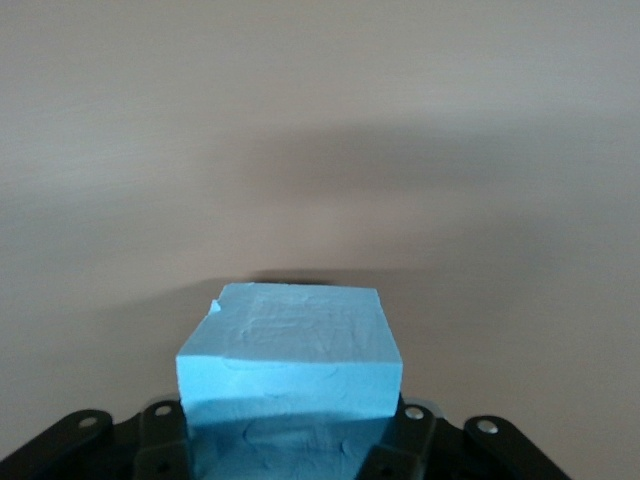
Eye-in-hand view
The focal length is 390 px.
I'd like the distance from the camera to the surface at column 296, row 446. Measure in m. approximately 0.106m
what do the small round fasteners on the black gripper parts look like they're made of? metal
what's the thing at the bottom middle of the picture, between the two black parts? a light blue block
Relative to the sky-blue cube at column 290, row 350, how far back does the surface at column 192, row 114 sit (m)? approximately 0.051m
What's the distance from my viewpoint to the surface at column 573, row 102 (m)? approximately 0.174m
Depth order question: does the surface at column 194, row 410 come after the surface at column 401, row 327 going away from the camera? no
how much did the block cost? i can't tell what it cost from a photo.
